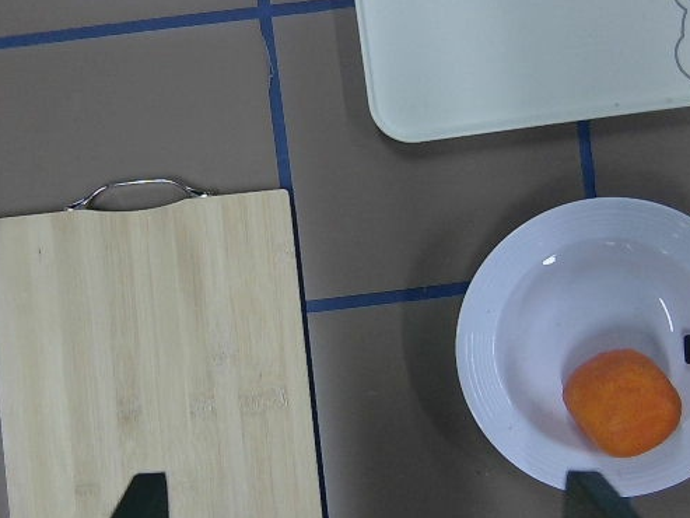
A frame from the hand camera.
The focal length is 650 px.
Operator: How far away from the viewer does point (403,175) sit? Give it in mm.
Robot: 521 mm or so.
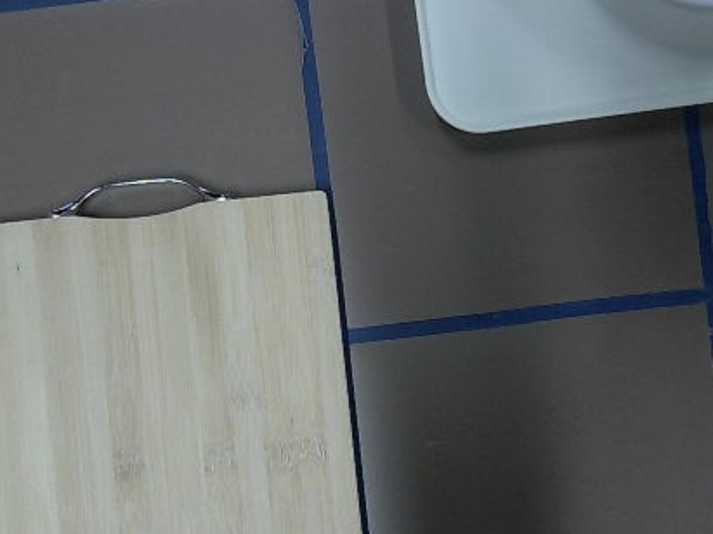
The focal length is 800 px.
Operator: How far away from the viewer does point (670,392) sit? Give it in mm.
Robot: 510 mm or so.
